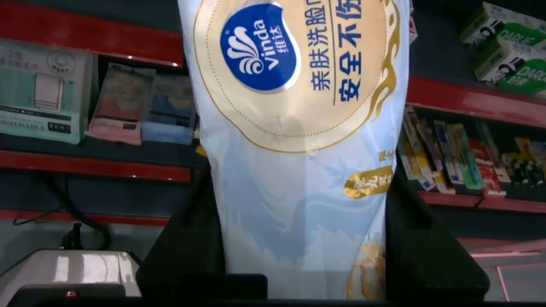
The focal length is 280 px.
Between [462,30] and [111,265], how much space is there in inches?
39.85

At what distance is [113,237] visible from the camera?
103.9 cm

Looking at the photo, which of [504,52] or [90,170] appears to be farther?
[90,170]

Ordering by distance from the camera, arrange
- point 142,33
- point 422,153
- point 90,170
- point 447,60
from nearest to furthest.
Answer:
point 142,33
point 447,60
point 90,170
point 422,153

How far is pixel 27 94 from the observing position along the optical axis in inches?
23.72

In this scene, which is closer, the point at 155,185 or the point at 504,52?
the point at 504,52

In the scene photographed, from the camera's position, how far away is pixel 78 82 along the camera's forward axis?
0.618 meters

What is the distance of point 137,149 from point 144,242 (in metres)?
0.532

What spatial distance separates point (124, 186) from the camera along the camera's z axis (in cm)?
103.6

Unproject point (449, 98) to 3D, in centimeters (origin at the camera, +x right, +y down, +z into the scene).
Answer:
(26.2, -8.6, 40.8)

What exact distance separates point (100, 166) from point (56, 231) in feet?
1.744

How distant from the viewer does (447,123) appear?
0.925m

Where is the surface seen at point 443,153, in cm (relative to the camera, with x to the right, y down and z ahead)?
(53.8, -0.9, 86.9)

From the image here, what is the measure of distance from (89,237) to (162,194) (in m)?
0.289

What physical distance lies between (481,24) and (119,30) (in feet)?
1.648

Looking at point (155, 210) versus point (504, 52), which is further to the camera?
point (155, 210)

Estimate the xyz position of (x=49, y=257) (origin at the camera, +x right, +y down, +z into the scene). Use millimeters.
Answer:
(-644, 294, 818)

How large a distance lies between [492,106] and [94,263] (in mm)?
1023

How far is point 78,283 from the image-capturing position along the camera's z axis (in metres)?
0.804

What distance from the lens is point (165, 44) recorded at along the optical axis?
325mm

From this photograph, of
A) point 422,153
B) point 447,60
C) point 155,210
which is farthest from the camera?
point 155,210

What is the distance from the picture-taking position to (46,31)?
1.008ft

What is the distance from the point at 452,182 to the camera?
0.841m
